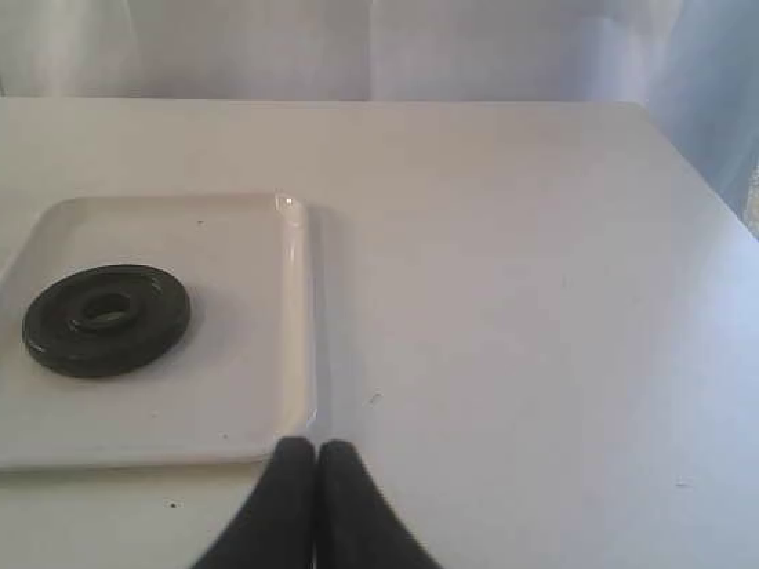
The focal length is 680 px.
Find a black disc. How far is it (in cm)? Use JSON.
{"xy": [104, 321], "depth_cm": 39.2}
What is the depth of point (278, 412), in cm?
36.1
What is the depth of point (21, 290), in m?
0.453
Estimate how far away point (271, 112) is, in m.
0.705
